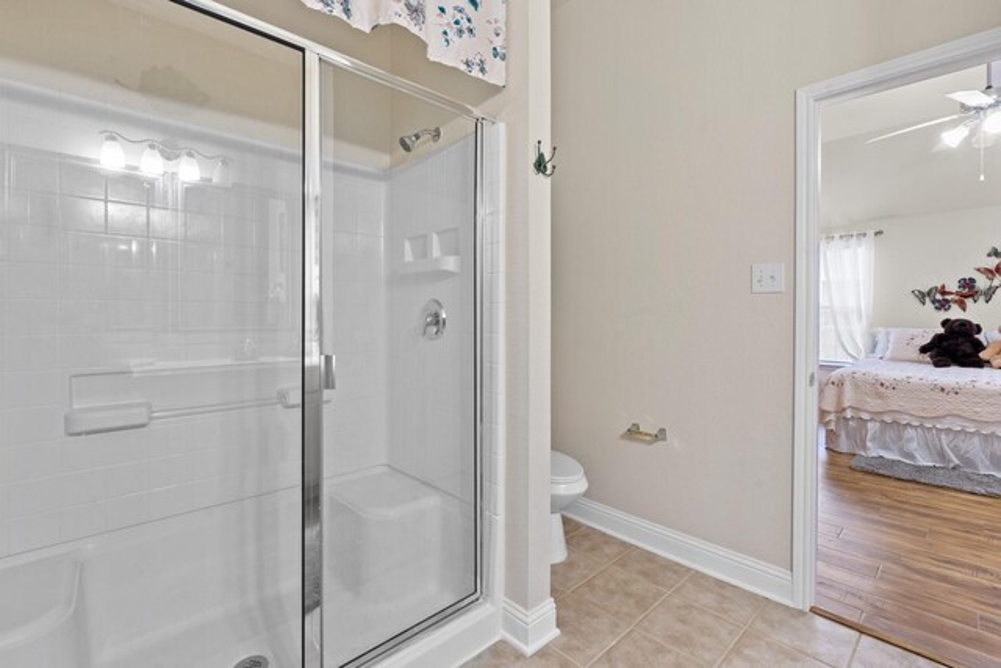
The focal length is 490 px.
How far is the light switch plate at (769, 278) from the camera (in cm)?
185.6
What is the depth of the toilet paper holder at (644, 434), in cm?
229.9
